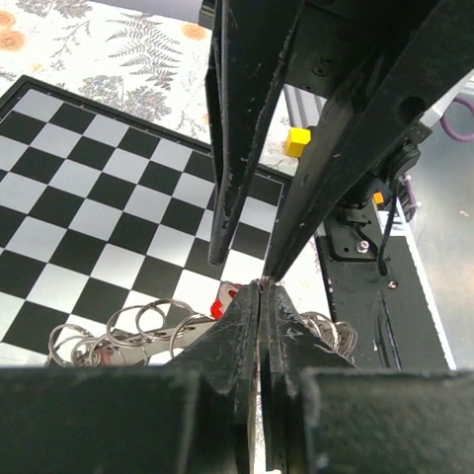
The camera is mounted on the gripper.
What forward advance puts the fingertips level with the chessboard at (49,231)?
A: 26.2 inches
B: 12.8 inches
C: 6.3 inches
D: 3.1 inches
C

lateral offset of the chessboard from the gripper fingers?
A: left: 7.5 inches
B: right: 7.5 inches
A

